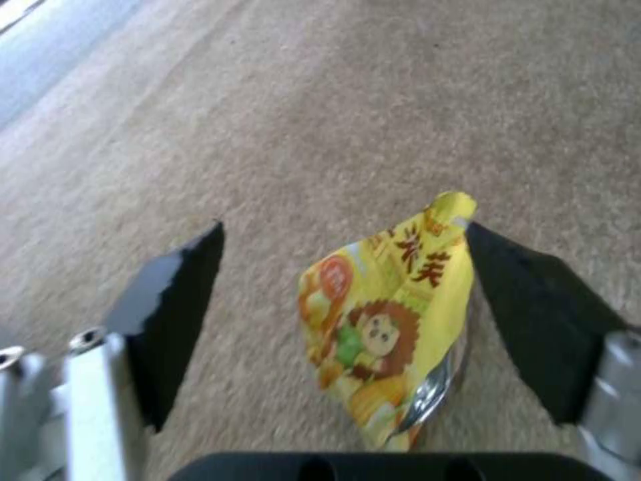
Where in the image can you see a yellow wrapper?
[387, 314]

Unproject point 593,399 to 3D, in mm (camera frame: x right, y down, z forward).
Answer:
(64, 28, 75)

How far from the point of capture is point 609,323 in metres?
0.076

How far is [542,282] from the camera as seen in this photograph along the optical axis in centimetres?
8.9

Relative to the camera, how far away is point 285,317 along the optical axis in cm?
21.1

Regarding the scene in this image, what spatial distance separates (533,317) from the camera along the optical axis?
91 mm

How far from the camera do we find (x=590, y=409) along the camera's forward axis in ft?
0.247

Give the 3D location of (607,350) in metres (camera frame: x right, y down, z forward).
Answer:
(0.064, 0.018, 0.071)

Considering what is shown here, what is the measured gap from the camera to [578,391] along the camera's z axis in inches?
3.06

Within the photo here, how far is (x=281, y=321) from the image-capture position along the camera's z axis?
21.0 cm

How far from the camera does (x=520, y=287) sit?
0.096m
